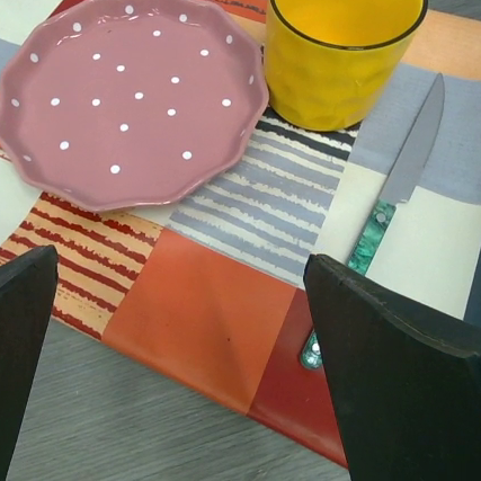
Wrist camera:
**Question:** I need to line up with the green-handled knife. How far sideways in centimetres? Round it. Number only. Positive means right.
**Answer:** 15

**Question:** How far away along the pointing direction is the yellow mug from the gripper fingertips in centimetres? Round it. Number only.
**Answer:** 22

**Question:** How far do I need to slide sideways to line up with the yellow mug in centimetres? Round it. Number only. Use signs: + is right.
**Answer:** 11

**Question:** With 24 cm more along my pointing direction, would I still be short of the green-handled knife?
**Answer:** no

